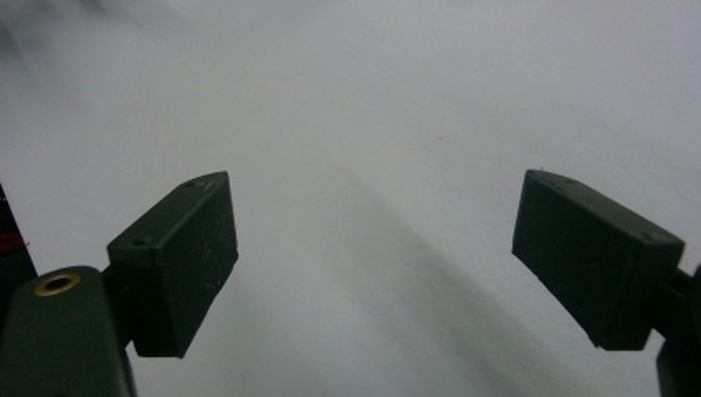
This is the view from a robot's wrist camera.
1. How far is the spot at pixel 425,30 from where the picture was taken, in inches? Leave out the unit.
8.5
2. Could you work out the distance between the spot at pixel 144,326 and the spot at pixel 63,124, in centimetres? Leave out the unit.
23.5
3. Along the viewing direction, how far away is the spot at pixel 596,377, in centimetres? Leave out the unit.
11.6
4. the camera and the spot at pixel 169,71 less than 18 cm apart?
nope
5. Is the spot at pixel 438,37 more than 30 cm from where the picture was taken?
nope
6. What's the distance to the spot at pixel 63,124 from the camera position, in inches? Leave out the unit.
9.3
